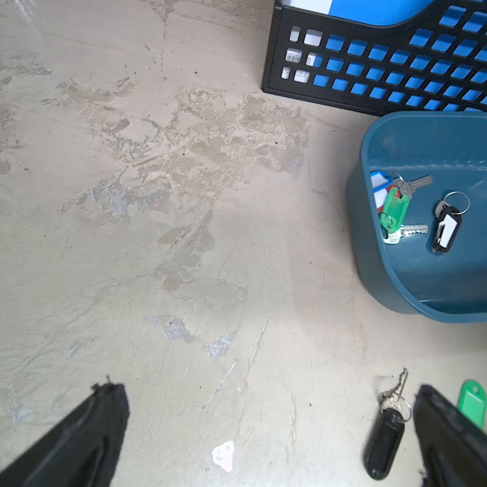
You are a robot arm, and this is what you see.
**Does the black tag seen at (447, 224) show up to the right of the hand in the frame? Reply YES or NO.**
YES.

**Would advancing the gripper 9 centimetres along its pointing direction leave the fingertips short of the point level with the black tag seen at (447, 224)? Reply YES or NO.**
YES.

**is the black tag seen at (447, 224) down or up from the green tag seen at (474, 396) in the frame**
up

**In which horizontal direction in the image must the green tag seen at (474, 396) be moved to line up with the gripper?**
left

